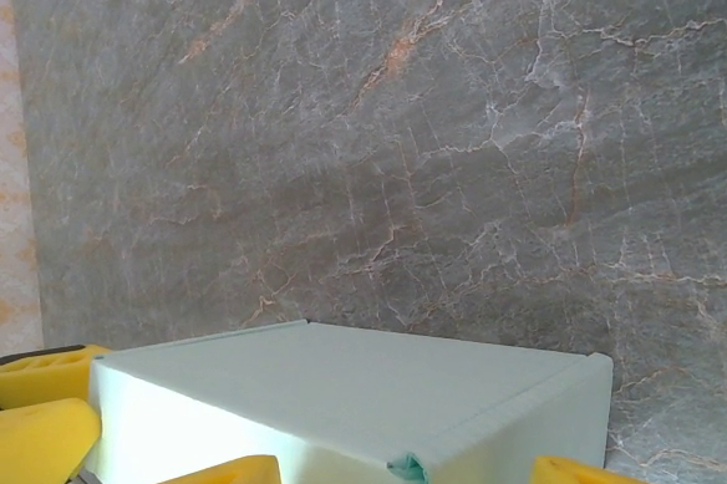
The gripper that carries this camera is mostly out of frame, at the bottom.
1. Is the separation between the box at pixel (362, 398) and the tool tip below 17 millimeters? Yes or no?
No.
